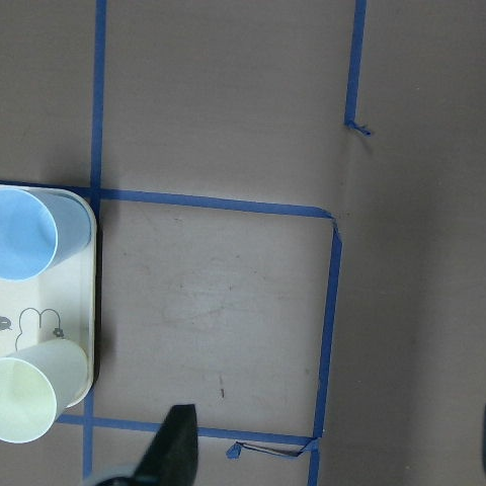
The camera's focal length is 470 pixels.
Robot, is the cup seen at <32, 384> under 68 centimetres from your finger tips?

Yes

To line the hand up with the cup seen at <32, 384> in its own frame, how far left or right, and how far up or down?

Left: 28.9 centimetres; down: 11.5 centimetres

